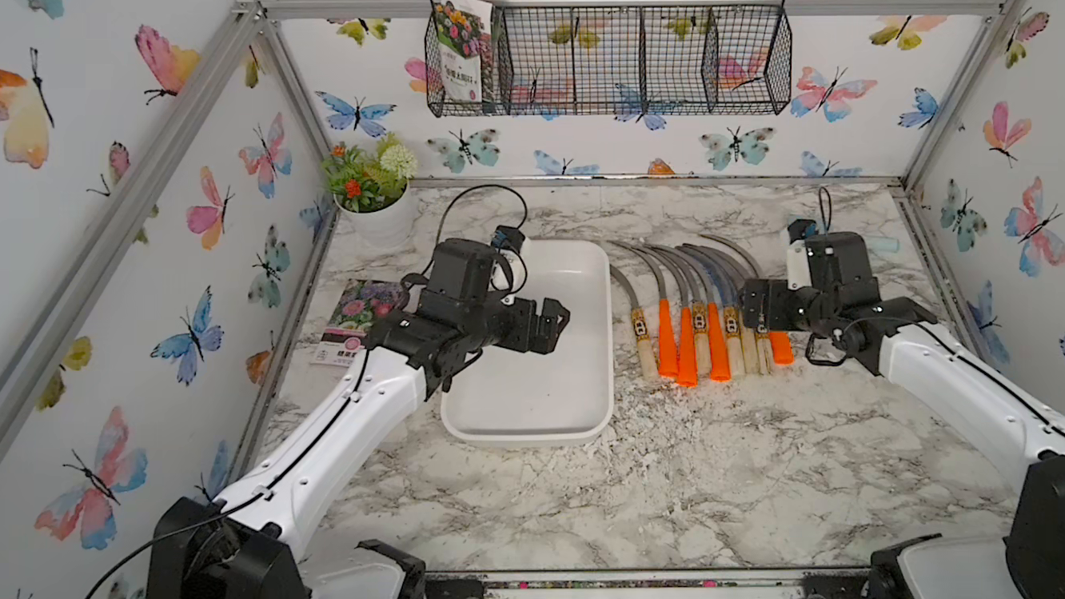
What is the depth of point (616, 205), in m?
1.196
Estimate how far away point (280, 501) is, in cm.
43.0
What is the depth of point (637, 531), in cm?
81.9
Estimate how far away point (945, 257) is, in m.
1.170
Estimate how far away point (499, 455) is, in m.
0.884
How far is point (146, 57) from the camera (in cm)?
77.1
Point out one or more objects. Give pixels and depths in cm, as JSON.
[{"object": "potted artificial flower plant", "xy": [372, 189], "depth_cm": 102.6}, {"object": "seed packet in basket", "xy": [464, 25], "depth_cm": 88.9}]
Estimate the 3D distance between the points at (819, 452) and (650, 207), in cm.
53.5
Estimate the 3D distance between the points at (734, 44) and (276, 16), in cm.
73.7
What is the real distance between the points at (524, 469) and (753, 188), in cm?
70.9
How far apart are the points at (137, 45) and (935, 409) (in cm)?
99.4
